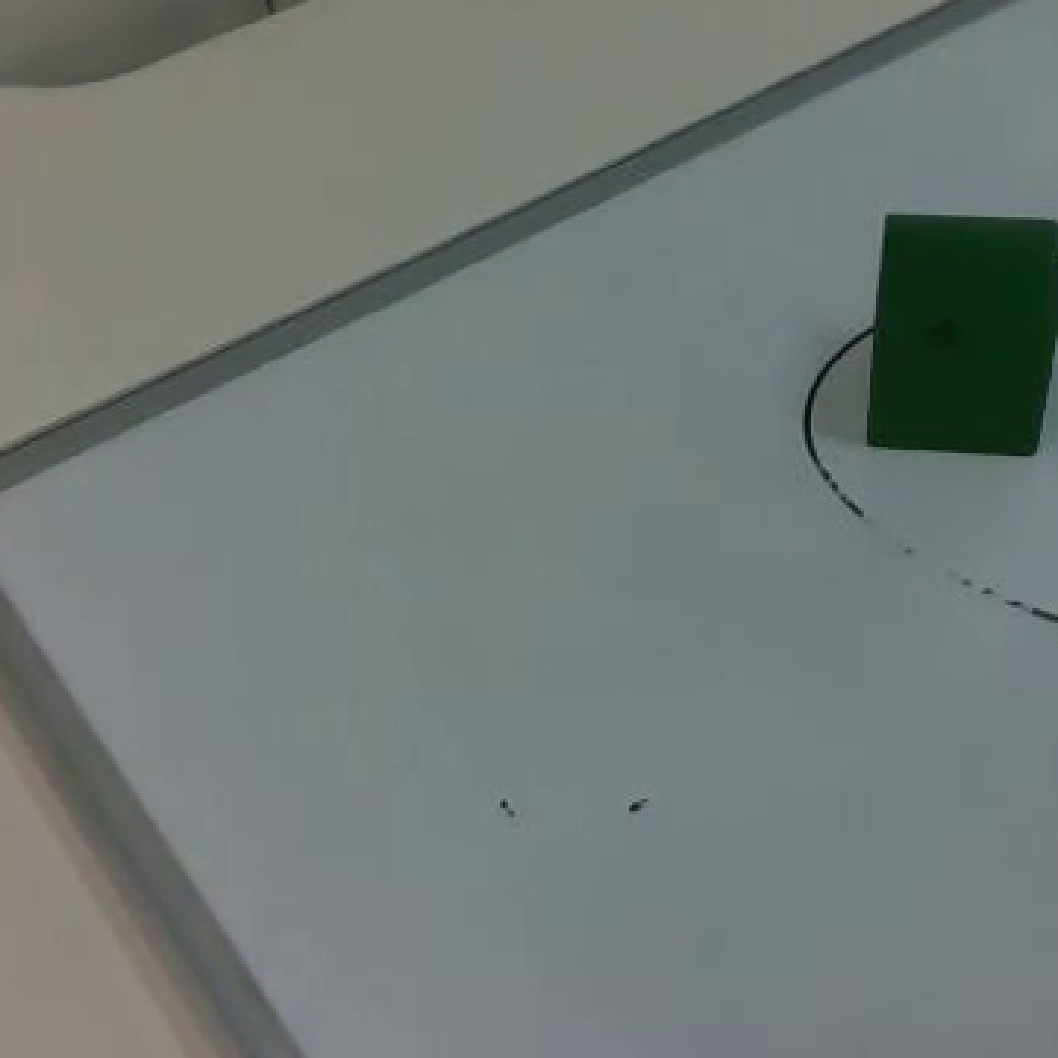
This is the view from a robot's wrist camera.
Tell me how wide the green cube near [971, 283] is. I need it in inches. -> about 1.9in
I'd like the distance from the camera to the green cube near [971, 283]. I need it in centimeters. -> about 50.4cm
